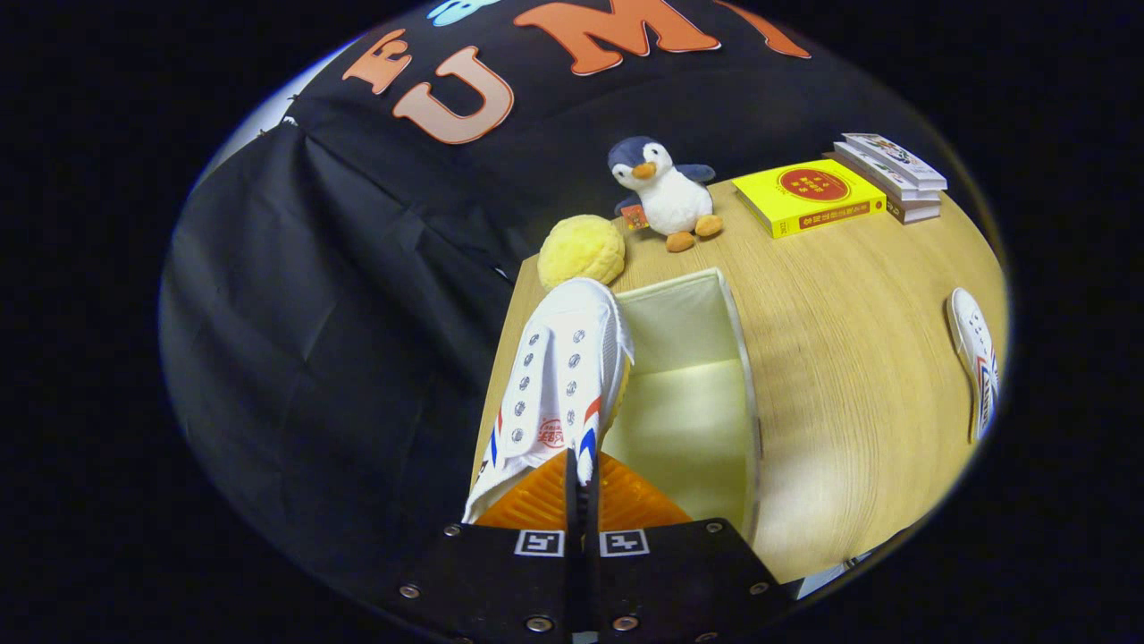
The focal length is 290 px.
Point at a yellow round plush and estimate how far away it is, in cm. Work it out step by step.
Location: (582, 251)
Edge pixels: (537, 256), (624, 245)
Span in the image = √((624 - 537)² + (256 - 245)²) = 88 px
True span ≈ 14.7 cm
Depth = focal length · true span / span in the image = 290 · 14.7 / 88 = 48.4 cm
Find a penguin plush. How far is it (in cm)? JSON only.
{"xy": [666, 191], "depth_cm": 40.0}
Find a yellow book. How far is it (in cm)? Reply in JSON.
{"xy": [809, 198], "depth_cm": 31.7}
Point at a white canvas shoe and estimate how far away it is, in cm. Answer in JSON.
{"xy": [563, 376], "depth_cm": 16.2}
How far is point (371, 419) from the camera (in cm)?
58.0
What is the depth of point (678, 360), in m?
0.322
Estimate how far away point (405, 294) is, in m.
0.788
